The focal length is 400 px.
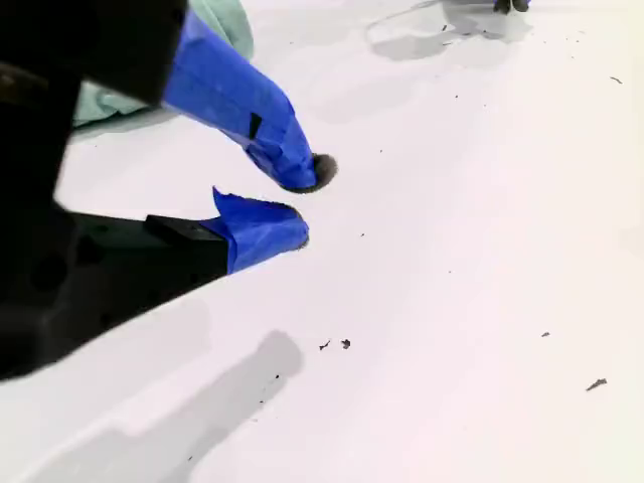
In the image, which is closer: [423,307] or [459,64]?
[423,307]

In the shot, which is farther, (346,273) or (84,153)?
(84,153)

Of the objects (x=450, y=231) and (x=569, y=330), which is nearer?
(x=569, y=330)

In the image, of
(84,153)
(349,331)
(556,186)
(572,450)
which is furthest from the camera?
(84,153)

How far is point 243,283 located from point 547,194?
103 millimetres

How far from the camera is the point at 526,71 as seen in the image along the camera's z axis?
193 mm

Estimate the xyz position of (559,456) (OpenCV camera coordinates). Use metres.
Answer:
(0.047, 0.042, 0.078)

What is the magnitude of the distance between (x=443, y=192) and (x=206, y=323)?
8.8 centimetres

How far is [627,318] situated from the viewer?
97 millimetres

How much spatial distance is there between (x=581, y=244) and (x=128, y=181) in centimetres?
16.2

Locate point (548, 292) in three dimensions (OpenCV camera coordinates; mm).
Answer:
(59, 12, 104)

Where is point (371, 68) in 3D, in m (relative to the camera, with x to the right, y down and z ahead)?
(0.025, -0.096, 0.213)

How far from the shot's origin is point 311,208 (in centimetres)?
13.6

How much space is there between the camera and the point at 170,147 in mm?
174

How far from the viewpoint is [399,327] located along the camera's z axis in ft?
0.334

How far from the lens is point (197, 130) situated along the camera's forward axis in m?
0.182

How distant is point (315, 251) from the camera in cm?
12.3

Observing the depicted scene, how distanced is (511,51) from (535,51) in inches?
0.47

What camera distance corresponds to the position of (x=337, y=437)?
0.085 metres

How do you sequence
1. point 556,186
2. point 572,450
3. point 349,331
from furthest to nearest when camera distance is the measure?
point 556,186 > point 349,331 > point 572,450

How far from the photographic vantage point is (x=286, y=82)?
0.691ft

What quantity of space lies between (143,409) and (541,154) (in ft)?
0.501

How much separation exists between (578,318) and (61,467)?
0.125m
